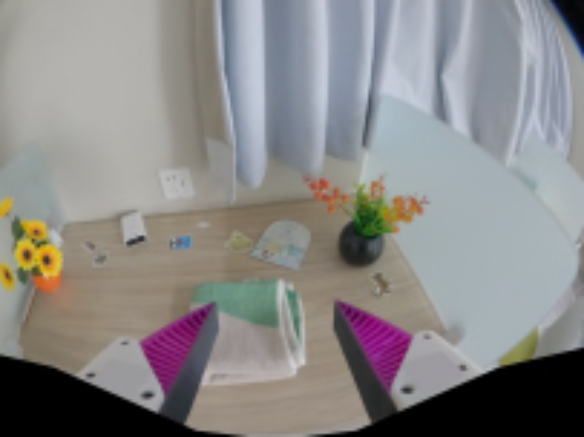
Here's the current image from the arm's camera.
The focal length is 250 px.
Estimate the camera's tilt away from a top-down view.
50 degrees.

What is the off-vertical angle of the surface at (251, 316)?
50 degrees.

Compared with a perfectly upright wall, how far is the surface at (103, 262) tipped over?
90 degrees.

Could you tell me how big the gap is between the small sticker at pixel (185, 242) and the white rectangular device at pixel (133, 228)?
6.5 centimeters.

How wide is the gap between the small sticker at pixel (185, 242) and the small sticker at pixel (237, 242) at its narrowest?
8.2 centimeters.

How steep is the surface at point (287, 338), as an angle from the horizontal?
2 degrees.

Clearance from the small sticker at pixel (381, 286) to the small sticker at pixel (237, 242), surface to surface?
28.1 centimeters.

